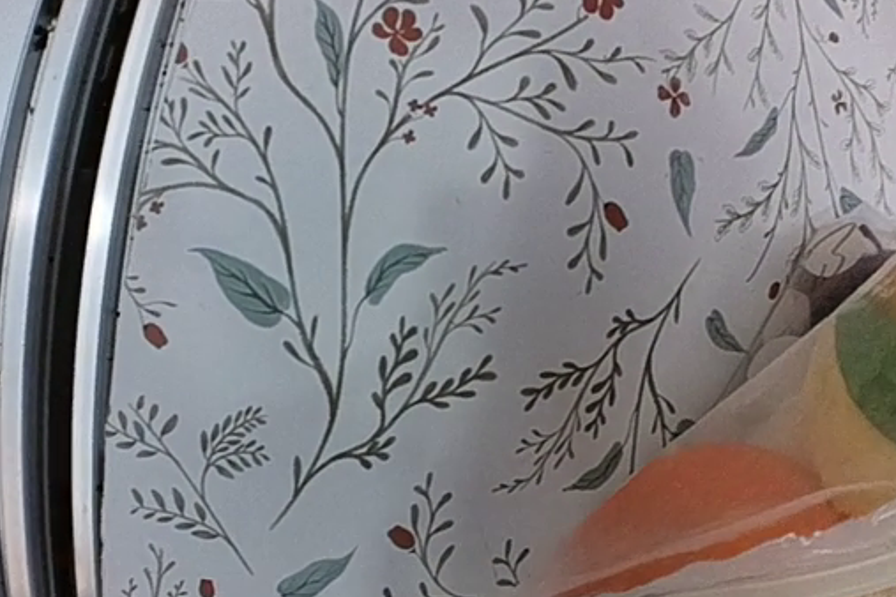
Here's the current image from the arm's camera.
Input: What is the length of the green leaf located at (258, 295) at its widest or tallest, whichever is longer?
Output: 2.7 cm or so.
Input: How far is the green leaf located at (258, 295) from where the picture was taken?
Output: I'd say 17.4 cm.
